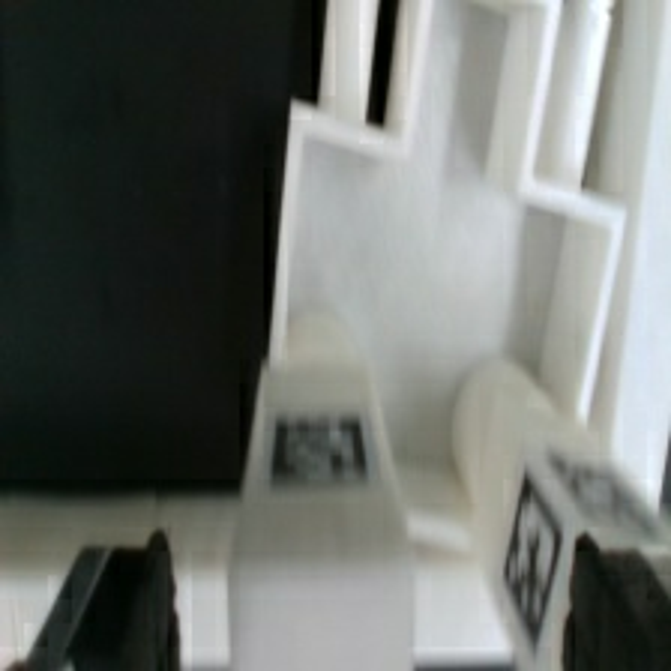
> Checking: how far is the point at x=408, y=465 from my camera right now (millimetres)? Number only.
187
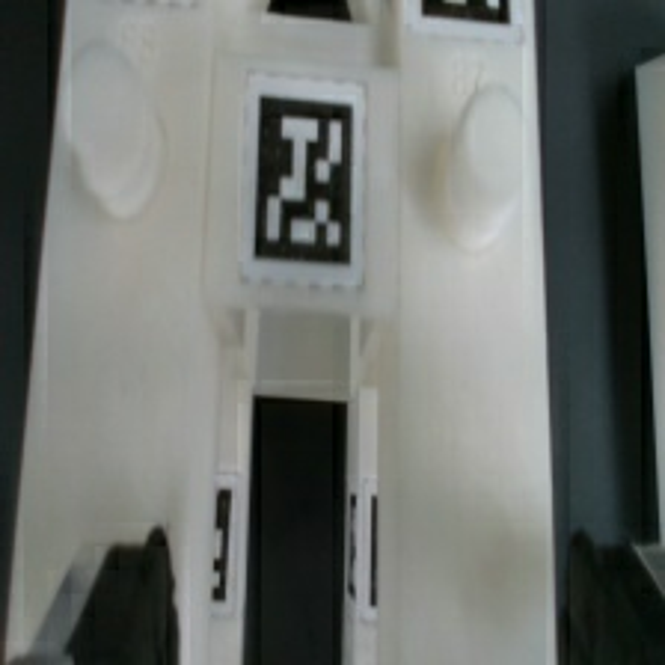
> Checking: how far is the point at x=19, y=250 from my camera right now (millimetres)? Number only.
187
